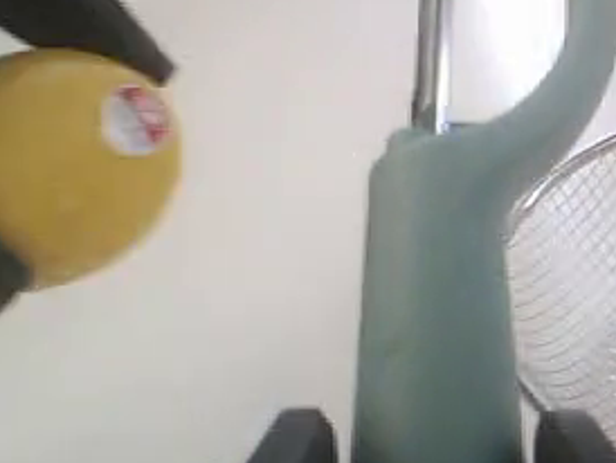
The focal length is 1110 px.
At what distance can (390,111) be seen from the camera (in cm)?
71.7

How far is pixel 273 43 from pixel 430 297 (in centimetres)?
76.3

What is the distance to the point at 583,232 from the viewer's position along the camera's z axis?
19.63 inches

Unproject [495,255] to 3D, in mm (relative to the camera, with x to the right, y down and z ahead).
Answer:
(20, 3, 116)

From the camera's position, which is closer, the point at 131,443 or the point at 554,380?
the point at 554,380

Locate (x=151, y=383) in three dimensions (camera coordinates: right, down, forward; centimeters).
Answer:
(-7.9, 7.7, 57.9)

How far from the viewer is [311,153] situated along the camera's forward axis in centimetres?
70.4

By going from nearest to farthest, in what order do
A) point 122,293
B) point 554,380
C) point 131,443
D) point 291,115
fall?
1. point 554,380
2. point 131,443
3. point 122,293
4. point 291,115

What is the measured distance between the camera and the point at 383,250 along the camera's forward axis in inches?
4.56

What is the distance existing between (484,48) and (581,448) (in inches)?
26.13

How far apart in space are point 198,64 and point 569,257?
0.447m

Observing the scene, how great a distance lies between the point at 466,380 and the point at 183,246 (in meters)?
0.567

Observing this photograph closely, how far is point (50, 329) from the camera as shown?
64.9cm

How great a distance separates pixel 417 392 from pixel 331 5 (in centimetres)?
80.2

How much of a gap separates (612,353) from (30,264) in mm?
305

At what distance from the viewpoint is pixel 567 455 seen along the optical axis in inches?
3.96

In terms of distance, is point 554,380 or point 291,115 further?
point 291,115

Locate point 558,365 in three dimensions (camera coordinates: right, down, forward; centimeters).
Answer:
(10.9, 5.9, 47.8)

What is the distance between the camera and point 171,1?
39.00 inches

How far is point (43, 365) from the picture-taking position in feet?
2.044

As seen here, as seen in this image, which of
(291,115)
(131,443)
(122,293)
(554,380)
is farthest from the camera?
(291,115)

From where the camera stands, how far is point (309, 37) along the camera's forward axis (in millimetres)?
846
